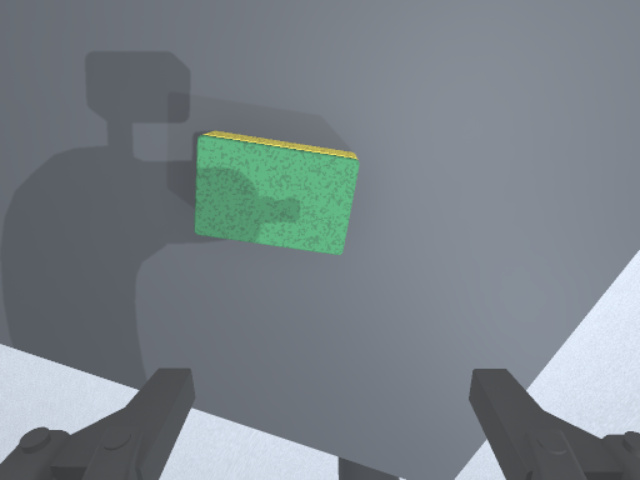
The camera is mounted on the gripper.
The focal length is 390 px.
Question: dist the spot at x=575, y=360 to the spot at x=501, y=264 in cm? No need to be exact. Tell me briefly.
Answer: Estimated: 147 cm.

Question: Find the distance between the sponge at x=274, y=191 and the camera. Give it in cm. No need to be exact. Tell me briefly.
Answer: I'd estimate 26 cm.

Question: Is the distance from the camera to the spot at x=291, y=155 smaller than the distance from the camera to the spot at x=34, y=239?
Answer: yes

